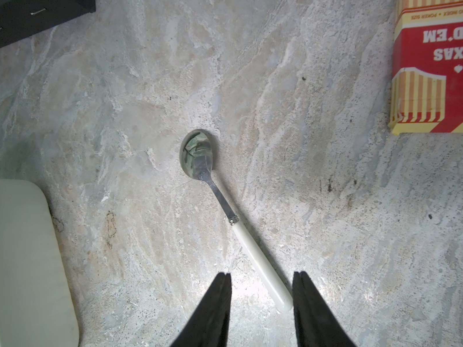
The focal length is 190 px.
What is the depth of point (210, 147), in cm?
18.6
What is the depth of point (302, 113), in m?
0.168
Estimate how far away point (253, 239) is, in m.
0.173
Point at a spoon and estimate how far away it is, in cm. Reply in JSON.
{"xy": [196, 149], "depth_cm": 18.7}
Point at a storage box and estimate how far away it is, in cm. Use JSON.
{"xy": [458, 74], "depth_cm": 12.2}
